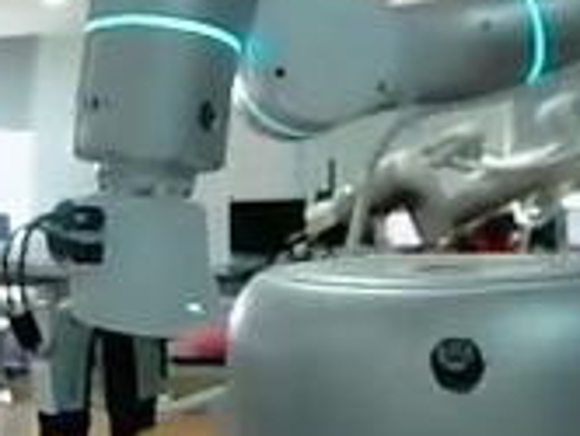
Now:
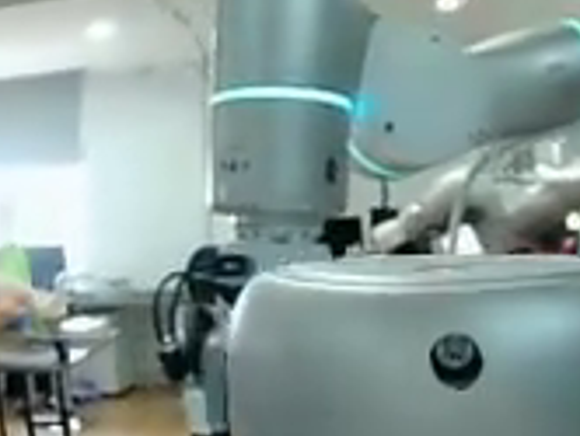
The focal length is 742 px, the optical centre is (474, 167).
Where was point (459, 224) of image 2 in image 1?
[393, 208]
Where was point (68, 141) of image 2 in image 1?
[17, 107]
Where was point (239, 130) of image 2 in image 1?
[108, 64]
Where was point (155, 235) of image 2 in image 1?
hidden
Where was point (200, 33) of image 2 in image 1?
hidden
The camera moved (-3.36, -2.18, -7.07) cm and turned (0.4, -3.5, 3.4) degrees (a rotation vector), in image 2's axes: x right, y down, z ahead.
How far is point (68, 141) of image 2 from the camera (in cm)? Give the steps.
In image 1: (17, 107)
Lens distortion: too large to triangulate
Depth ≈ 469.1 cm
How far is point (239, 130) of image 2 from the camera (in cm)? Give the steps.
In image 1: (108, 64)
Lens distortion: too large to triangulate
Depth ≈ 46.5 cm
